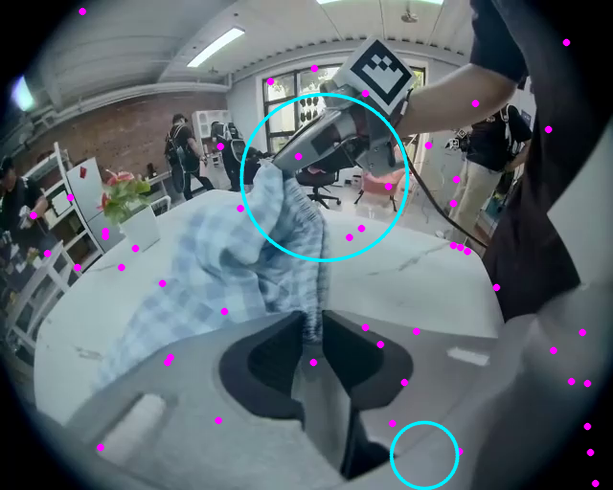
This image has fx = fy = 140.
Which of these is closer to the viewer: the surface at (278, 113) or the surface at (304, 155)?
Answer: the surface at (304, 155)
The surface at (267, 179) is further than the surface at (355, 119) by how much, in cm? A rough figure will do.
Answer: 4 centimetres
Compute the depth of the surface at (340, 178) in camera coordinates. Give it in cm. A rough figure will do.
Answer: 282 centimetres
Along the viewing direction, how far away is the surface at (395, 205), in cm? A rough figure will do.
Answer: 194 centimetres
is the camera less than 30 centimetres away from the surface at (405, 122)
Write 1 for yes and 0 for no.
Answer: 1
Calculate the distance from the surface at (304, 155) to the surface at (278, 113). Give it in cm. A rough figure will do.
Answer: 418 centimetres
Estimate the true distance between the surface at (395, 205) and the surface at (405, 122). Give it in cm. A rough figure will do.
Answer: 218 centimetres
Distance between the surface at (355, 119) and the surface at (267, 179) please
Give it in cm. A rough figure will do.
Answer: 12 centimetres
